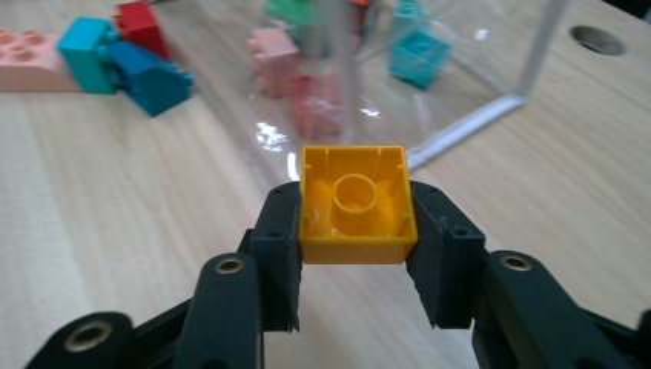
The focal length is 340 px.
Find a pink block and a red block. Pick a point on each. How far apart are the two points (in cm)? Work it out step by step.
Pink block: pixel (33, 65), depth ≈ 19.0 cm
Red block: pixel (137, 22), depth ≈ 20.2 cm
Difference in the image plane ≈ 6.1 cm
Depth difference = 20.2 − 19.0 = 1.2 cm
Total distance = √(difference in the image plane² + depth difference²) = √(6.1² + 1.2²) = 6.2 cm
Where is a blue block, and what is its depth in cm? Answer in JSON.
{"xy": [157, 85], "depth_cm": 19.1}
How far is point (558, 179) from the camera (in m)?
0.20
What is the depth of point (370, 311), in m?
0.15
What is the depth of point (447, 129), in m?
0.21
